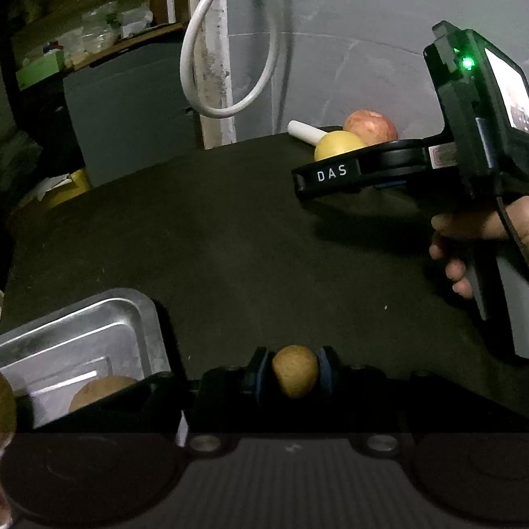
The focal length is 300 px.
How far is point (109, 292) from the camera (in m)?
0.186
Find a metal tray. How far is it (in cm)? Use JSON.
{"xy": [108, 333], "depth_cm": 17.9}
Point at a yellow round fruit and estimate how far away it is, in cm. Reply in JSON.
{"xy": [337, 142], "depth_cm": 26.3}
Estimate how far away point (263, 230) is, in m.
0.250
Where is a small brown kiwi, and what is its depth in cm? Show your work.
Pixel: (294, 362)
Edges: (277, 379), (317, 361)
Size in the image = sqrt((317 - 277)^2 + (379 - 361)^2) = 44 px
Real size: about 1.9 cm
Depth = focal length * real size / size in the image = 300 * 1.9 / 44 = 13.0 cm
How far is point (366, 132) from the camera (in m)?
0.313
